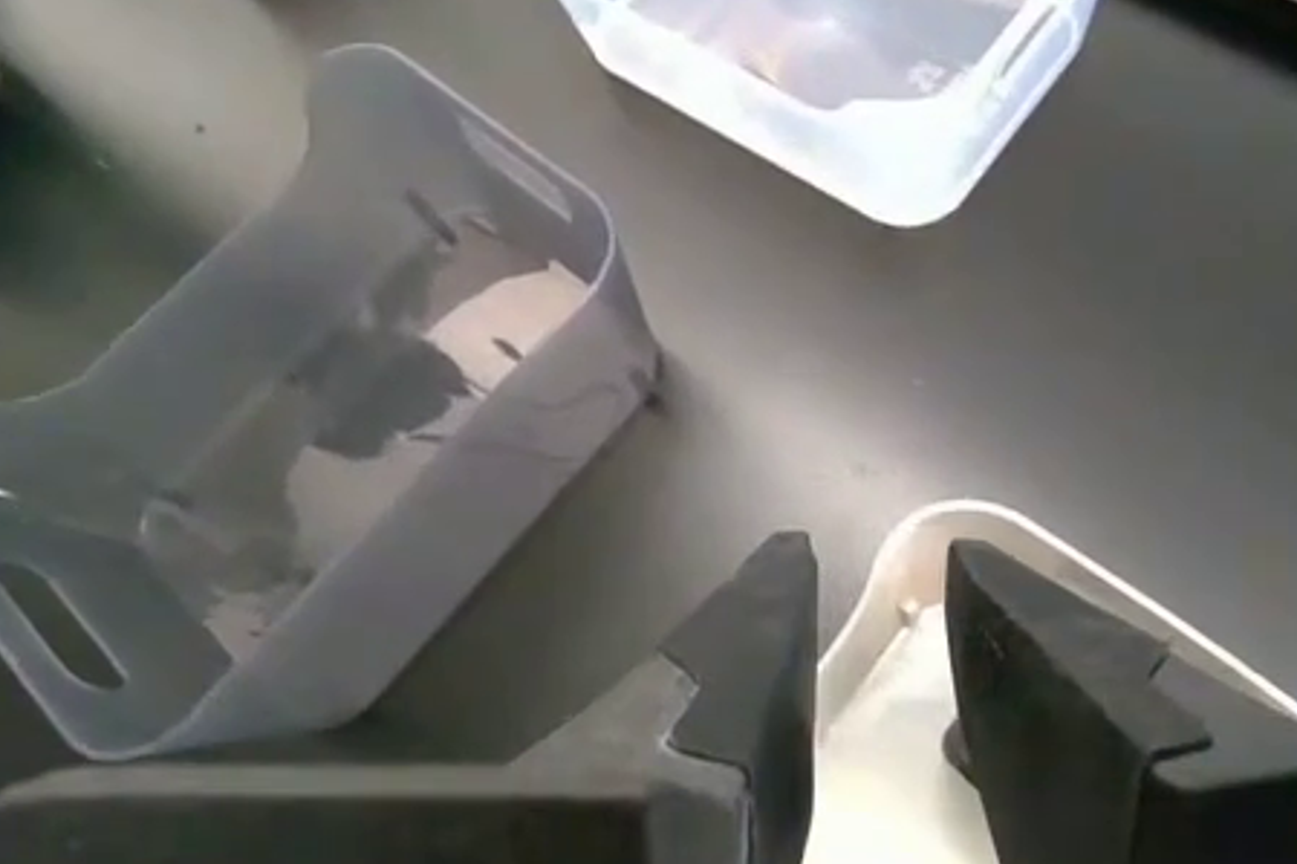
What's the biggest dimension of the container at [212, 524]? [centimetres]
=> 20.1 centimetres
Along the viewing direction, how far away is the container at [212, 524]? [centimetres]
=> 34.7 centimetres
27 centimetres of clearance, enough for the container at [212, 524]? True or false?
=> true
